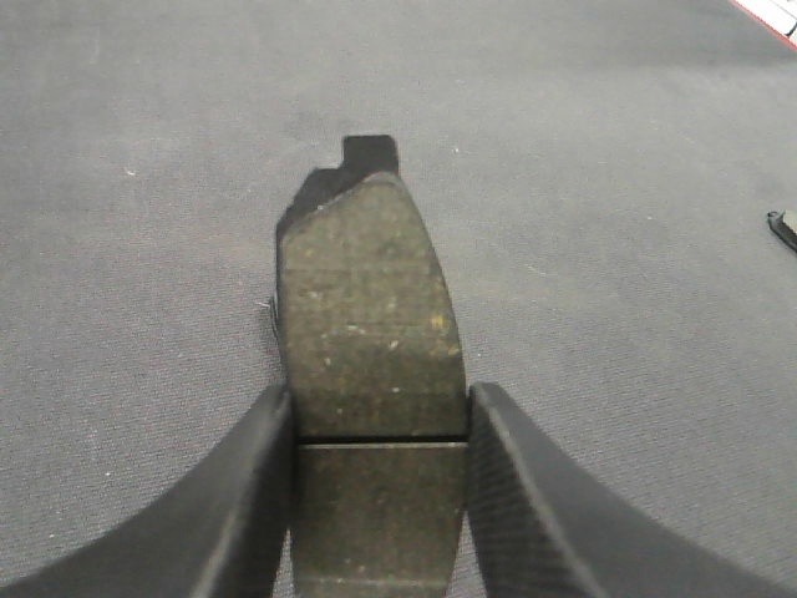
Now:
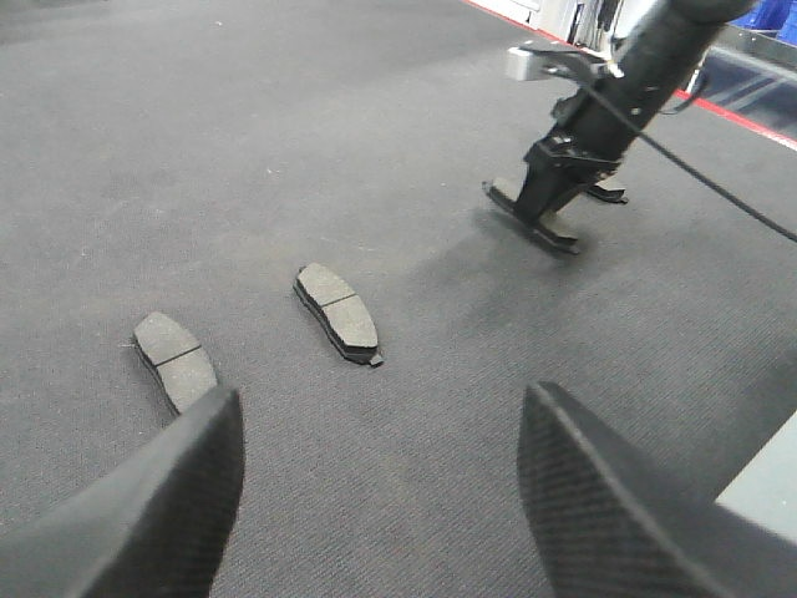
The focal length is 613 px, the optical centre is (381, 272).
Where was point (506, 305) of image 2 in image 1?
[687, 395]
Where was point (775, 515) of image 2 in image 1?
out of view
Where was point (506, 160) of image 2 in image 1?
[733, 208]
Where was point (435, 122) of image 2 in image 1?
[658, 139]
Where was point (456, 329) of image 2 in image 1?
[618, 405]
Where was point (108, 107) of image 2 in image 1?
[316, 36]
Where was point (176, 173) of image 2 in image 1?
[361, 126]
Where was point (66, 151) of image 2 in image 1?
[264, 73]
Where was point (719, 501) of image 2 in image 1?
out of view
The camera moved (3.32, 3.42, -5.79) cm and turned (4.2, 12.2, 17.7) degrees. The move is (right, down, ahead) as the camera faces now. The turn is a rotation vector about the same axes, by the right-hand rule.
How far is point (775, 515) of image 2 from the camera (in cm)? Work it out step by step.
In image 1: out of view, so can't triangulate
Depth by eye ≈ 39.8 cm
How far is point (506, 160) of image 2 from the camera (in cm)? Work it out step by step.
In image 1: (733, 208)
Lens distortion: small
With the camera's turn undone = (733, 208) rotated by (-4.2, -12.2, -17.7) degrees = (550, 181)
Disparity in x = 550 - 506 = 44 px
Pixels from centre = 550 - 381 = 169 px
Depth = (focal length * move right - pixels from centre * move ahead) / disparity = (613 * 3.32 - 169 * (-5.79)) / 44 = (2035.16 - (-978.51)) / 44 = 3013.67 / 44 = 68.5 cm
